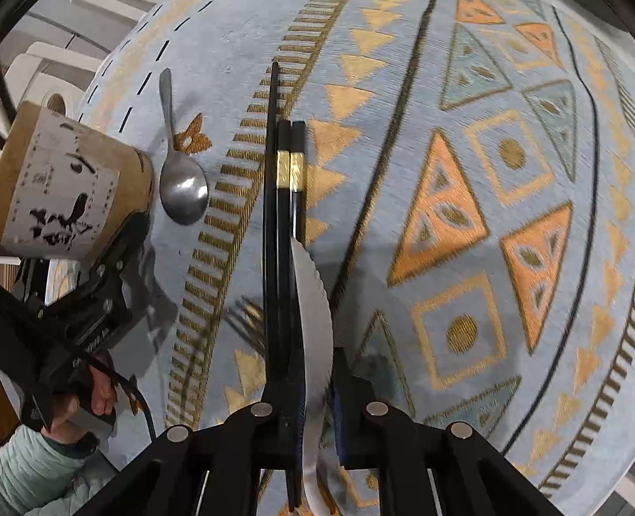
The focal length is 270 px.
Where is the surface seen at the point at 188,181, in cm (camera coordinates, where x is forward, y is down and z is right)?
(15.7, -5.1, -8.2)

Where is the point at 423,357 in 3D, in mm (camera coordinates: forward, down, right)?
(120, 48, 53)

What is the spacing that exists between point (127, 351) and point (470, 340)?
237 mm

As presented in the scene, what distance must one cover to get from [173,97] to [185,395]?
0.740 feet

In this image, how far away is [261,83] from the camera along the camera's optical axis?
0.485 feet

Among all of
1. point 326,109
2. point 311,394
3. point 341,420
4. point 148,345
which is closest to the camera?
point 341,420

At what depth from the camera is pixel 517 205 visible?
0.365ft

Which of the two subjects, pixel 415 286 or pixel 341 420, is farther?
pixel 415 286

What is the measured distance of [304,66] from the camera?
141 mm

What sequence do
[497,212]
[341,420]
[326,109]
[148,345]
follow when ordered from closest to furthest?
[341,420], [497,212], [326,109], [148,345]

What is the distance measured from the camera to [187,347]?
153 millimetres

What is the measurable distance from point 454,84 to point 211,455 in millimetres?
202

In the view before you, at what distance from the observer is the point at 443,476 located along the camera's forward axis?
5.2 centimetres

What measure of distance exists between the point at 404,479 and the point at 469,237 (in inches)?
4.31

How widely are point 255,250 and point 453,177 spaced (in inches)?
4.34

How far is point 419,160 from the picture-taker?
0.125 metres

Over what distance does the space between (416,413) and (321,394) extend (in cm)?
6.4

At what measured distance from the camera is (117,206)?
0.451 feet

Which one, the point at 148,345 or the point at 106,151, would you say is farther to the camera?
the point at 148,345

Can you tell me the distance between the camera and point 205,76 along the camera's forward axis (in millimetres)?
161

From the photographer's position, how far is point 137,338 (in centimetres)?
16.6

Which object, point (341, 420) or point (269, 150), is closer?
point (341, 420)

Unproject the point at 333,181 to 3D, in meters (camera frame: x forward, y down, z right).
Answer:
(0.135, -0.039, 0.008)
